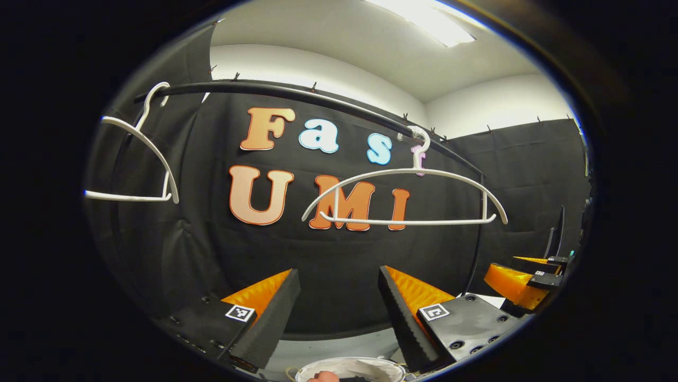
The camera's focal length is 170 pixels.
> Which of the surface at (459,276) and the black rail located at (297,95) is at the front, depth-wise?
the black rail located at (297,95)
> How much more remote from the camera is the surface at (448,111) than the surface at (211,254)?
111.2 centimetres
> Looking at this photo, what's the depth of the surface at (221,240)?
70.5 centimetres
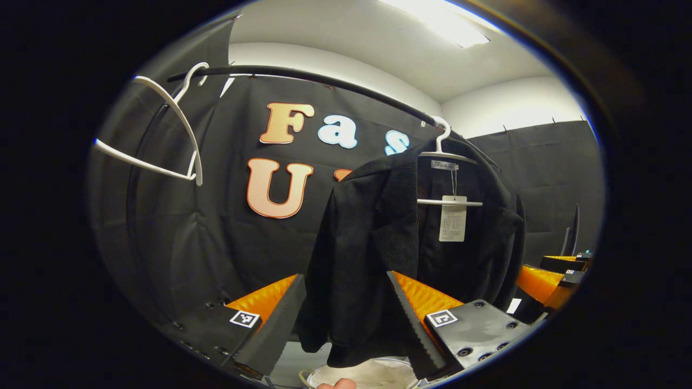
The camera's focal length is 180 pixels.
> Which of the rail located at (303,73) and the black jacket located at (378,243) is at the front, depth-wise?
the rail
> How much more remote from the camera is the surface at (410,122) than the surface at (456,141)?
83.9 centimetres
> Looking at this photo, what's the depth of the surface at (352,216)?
28.9 centimetres
